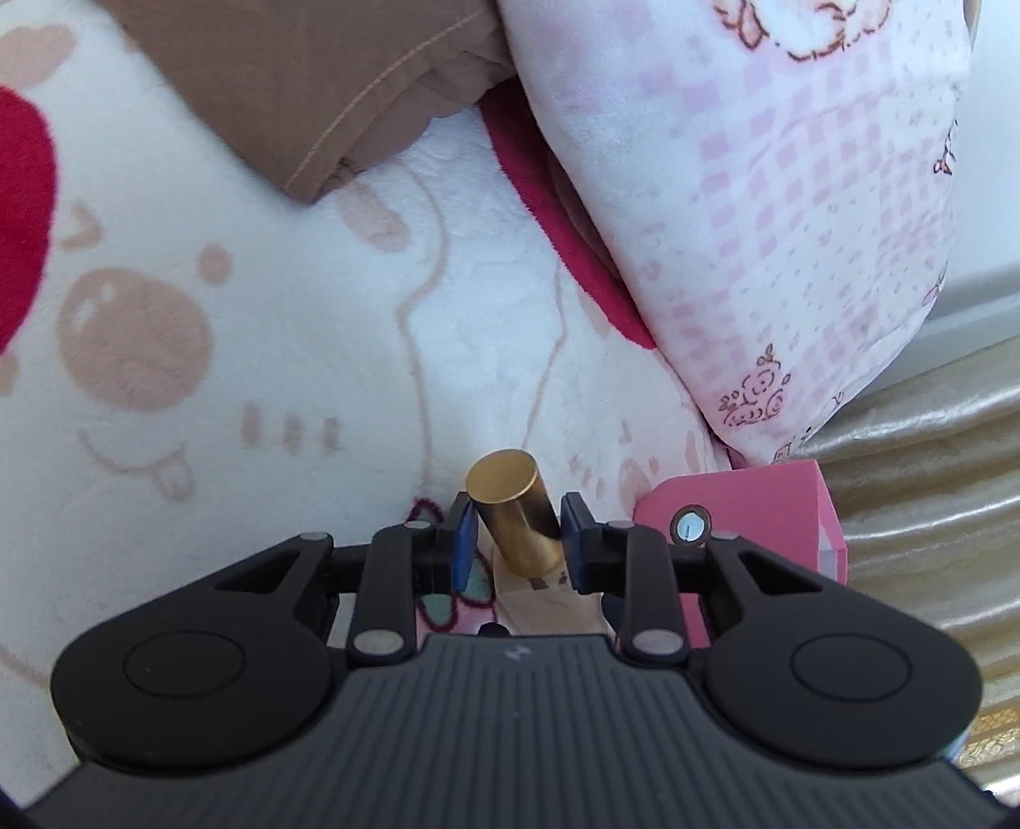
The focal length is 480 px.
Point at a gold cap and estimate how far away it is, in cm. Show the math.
Position in the image: (515, 520)
Opposite edges: (486, 527), (549, 502)
Span in the image = √((549 − 486)² + (527 − 502)²) = 68 px
Physical span ≈ 2.1 cm
Depth = focal length × physical span / span in the image = 480 × 2.1 / 68 = 14.8 cm
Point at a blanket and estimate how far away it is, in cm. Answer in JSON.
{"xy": [268, 356], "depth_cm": 12.9}
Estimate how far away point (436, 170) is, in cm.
19.3
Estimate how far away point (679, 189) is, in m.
0.191
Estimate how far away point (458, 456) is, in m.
0.180
